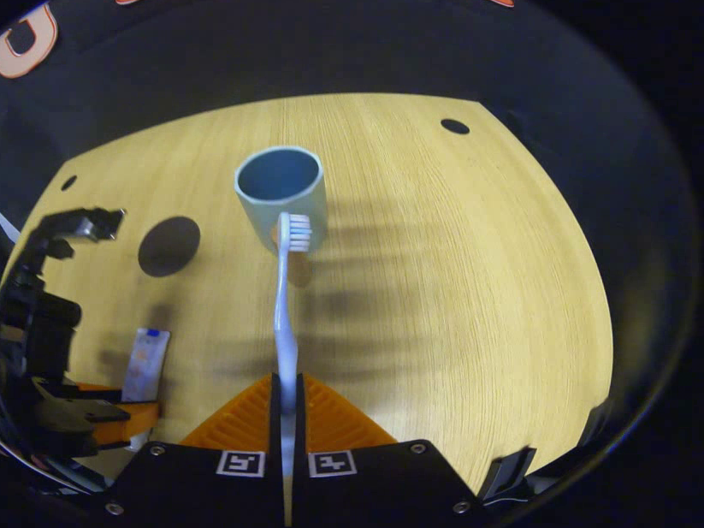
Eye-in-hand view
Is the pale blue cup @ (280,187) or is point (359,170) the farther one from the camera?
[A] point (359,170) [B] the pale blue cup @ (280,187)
A

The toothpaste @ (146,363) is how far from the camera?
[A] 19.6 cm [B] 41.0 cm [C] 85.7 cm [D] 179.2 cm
A

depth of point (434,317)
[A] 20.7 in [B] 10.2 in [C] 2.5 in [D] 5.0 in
B

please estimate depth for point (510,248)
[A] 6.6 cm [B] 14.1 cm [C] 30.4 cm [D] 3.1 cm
C

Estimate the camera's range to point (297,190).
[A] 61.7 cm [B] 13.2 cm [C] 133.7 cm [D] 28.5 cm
D

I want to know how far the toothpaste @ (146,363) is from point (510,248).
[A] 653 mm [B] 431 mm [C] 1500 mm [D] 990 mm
B

